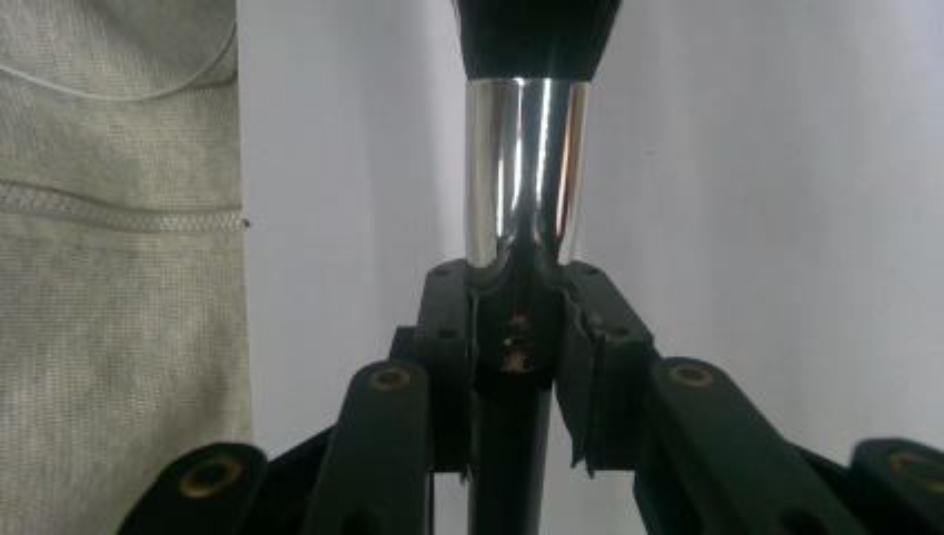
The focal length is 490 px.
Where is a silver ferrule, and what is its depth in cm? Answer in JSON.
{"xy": [522, 110], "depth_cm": 7.3}
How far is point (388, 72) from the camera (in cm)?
17.4
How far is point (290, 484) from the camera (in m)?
0.061
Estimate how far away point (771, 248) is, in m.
0.155
